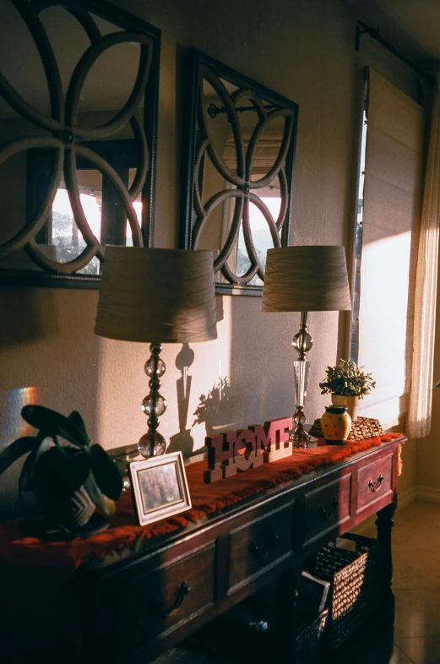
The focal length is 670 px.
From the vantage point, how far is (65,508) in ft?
4.64

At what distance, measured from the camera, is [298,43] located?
2.81 meters

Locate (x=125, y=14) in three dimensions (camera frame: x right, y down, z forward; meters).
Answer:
(-0.26, -0.88, 1.88)

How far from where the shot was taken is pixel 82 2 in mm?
1742

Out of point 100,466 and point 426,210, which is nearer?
point 100,466

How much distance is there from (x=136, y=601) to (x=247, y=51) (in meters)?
1.95

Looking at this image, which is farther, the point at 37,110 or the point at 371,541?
the point at 371,541

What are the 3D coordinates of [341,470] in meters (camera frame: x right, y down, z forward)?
(0.41, 0.47, 2.29)

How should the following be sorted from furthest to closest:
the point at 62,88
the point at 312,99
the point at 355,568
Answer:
the point at 312,99 > the point at 355,568 > the point at 62,88

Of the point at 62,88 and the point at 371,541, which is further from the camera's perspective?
the point at 371,541

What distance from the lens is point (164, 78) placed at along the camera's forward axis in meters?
2.08

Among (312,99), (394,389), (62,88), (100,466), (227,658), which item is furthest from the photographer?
(394,389)

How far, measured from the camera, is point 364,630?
2.60m

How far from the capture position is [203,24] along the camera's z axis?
2.25m

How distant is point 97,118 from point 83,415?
0.81 metres

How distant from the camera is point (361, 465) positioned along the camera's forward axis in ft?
7.98

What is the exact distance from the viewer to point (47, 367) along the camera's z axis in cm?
176

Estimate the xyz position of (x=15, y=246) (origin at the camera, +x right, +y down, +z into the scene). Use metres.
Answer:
(-0.49, -0.20, 1.61)

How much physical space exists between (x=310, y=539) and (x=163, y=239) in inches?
41.6

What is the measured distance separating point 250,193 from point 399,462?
125 centimetres

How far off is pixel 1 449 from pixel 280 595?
99 centimetres

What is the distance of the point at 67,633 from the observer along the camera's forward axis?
1.31 m

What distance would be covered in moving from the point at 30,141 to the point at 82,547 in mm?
952
